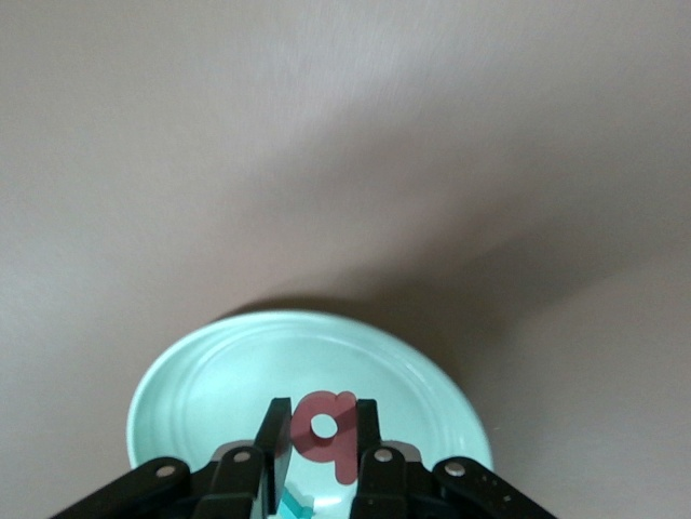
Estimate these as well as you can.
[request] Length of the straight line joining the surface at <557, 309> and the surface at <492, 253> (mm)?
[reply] Around 44 mm
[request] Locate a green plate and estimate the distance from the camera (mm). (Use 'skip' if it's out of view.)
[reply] <215, 377>, 234 mm
